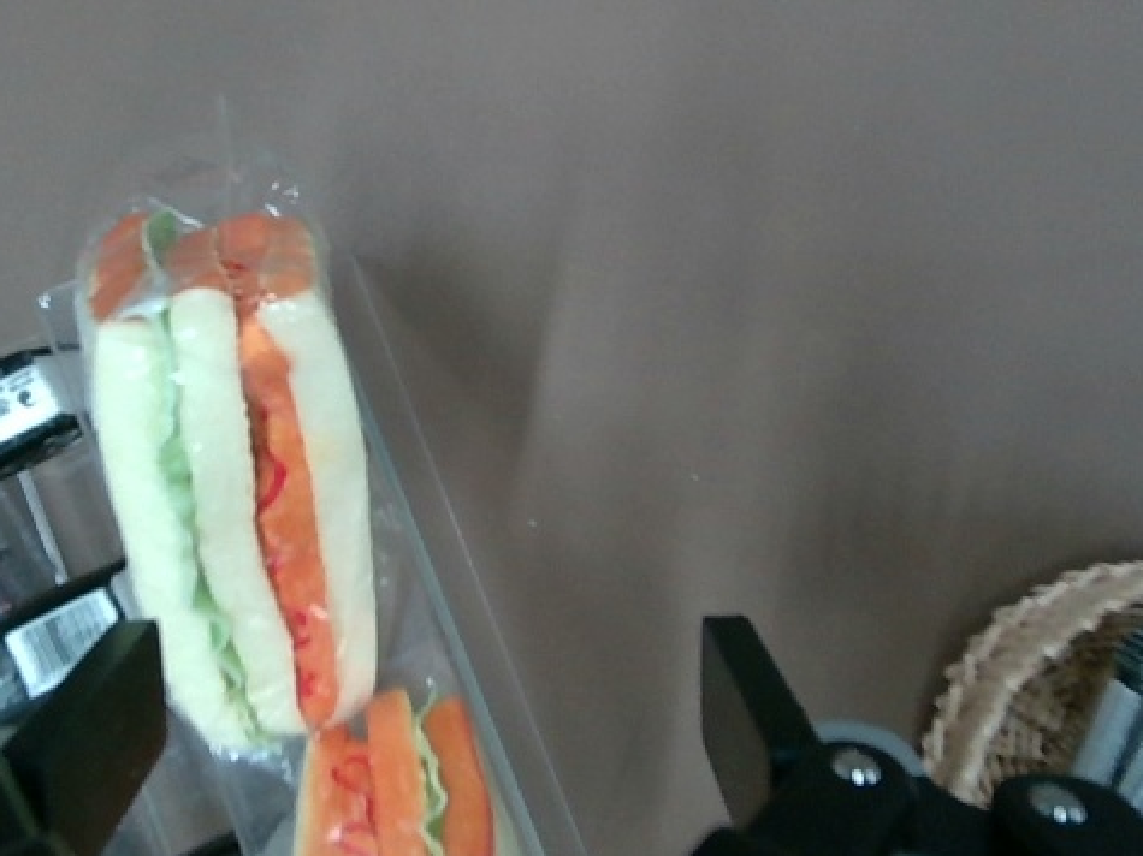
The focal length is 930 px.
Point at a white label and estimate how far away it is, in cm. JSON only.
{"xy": [46, 645], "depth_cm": 27.0}
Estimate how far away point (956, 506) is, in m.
0.412
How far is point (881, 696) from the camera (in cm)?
41.0
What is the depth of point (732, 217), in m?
0.417
